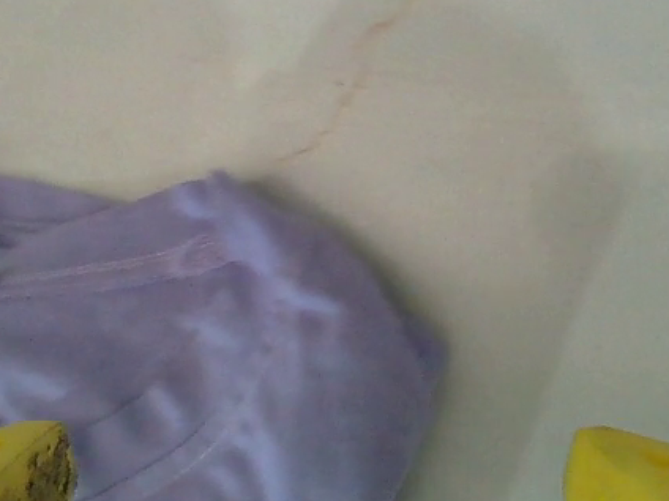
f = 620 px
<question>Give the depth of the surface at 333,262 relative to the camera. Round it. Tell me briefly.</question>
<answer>14 centimetres from the camera.</answer>
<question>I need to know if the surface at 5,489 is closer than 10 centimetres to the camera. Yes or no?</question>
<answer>Yes.</answer>
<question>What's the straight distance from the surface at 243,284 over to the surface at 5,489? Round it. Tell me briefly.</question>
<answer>approx 8 centimetres</answer>
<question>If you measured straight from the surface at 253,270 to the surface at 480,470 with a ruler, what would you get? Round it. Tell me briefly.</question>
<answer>~7 centimetres</answer>
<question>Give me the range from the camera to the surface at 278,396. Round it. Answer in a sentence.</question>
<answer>Its depth is about 14 centimetres.</answer>
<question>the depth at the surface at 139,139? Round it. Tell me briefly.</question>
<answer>Roughly 17 centimetres.</answer>
